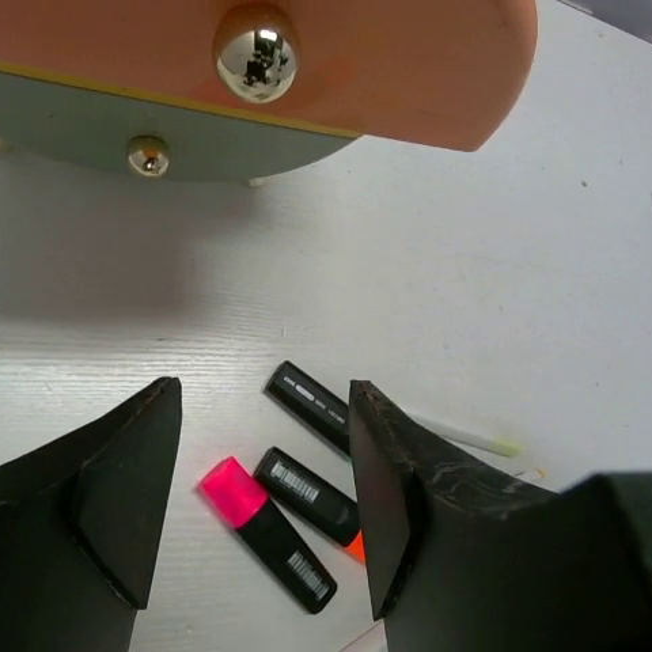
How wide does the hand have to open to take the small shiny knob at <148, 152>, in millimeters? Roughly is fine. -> 20 mm
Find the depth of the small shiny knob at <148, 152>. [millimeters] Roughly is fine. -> 270 mm
